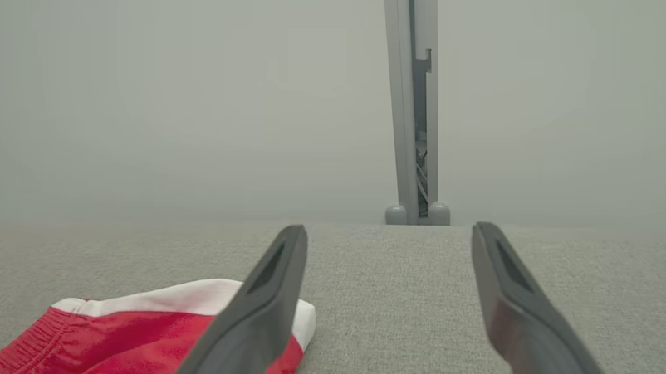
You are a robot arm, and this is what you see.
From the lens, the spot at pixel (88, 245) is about 46.9 cm away.
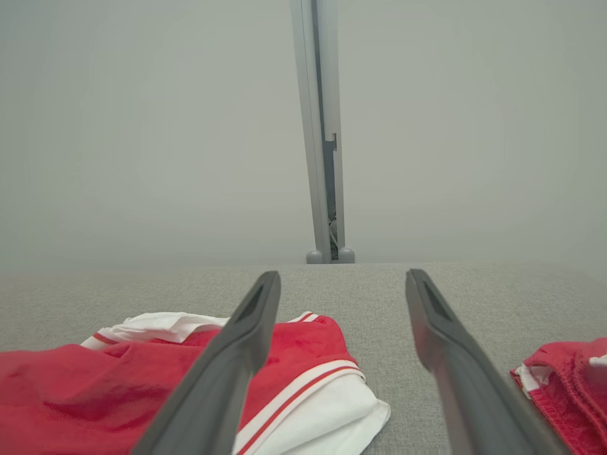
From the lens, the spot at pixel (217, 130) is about 66.7 cm away.
